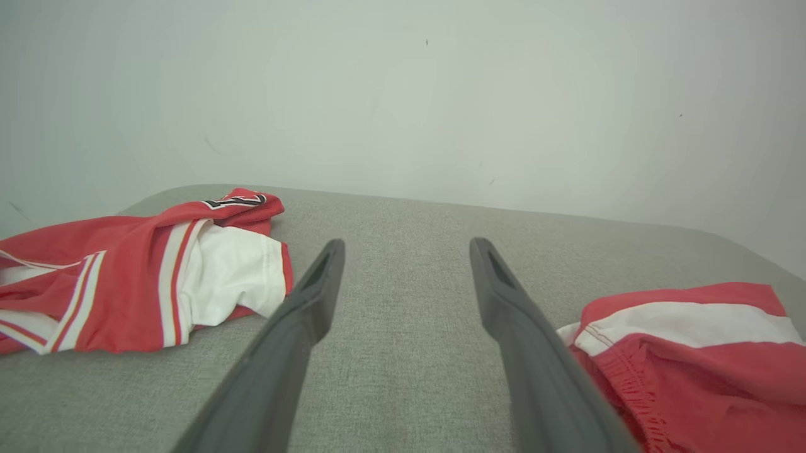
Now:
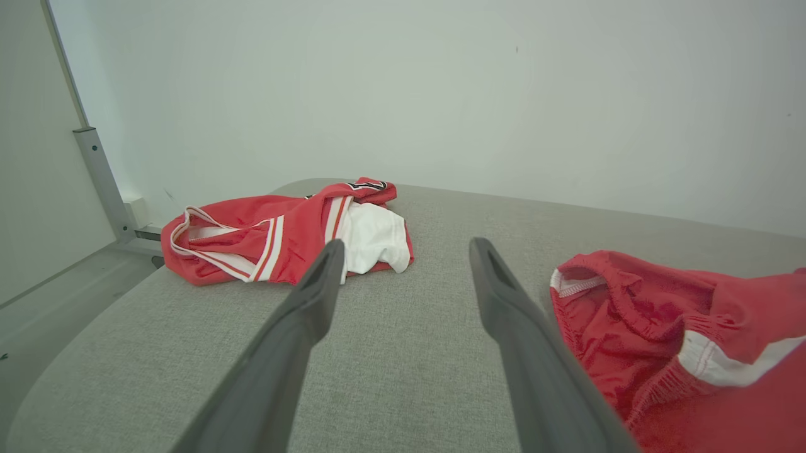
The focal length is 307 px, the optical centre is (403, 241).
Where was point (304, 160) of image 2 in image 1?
[190, 163]
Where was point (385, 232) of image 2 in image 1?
[253, 265]
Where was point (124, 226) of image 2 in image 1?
out of view
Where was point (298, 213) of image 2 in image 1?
[118, 251]
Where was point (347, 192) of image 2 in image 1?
[199, 214]
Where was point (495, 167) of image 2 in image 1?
[410, 168]
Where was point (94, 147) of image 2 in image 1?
out of view
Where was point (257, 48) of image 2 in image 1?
[117, 26]
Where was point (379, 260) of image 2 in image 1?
[238, 306]
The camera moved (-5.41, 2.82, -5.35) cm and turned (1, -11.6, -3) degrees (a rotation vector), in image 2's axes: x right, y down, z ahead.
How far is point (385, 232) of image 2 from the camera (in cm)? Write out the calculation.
Same point in image 1: (253, 265)
Lens distortion: small
Corrected for the turn = (253, 265) rotated by (-1, 11.6, 3) degrees = (323, 263)
Disparity in x = 323 - 385 = -62 px
Pixels from centre = 323 - 403 = -80 px
Depth = (focal length * move right - pixels from centre * move ahead) / disparity = (307 * (-5.41) - (-80) * (-5.35)) / (-62) = (-1660.87 - 428) / (-62) = -2088.87 / (-62) = 33.7 cm
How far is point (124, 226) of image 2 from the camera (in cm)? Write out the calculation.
Same point in image 1: out of view, so can't triangulate
Estimated depth ~ 79.6 cm
